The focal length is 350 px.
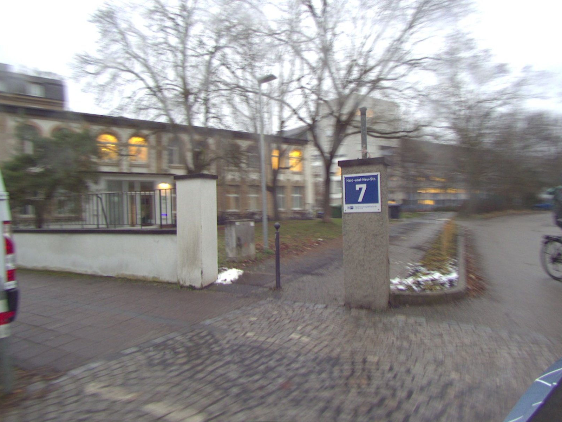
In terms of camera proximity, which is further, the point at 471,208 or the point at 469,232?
the point at 471,208

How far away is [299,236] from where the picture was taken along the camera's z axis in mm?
13356

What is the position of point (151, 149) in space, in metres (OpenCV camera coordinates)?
(-9.87, -4.50, 26.04)

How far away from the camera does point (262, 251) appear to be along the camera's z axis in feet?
30.7

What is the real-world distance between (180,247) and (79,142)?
14.3 meters

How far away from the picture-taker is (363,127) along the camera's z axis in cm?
488

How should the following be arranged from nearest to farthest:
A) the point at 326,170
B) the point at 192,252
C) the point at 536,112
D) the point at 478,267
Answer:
the point at 192,252 → the point at 478,267 → the point at 536,112 → the point at 326,170

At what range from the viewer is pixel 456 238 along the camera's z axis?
38.8 feet

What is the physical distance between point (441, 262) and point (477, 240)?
22.0 feet

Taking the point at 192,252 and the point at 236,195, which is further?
the point at 236,195

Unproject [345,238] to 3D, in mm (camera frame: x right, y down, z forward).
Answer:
(872, 355, 4804)

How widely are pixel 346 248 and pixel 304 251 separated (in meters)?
5.08

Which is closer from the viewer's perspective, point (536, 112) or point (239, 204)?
point (239, 204)

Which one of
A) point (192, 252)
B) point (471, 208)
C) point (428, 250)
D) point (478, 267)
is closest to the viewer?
point (192, 252)

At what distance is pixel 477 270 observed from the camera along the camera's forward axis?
678cm

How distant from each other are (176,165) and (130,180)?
14.9 feet

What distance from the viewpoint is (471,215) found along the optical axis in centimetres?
2823

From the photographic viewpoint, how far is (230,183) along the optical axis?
1180 inches

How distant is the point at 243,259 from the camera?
26.9 feet

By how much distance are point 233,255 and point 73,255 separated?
3.60 meters

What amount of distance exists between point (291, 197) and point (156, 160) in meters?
13.2

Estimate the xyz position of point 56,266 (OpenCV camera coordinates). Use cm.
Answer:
(-527, 124, 798)

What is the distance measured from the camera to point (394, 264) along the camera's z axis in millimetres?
7469
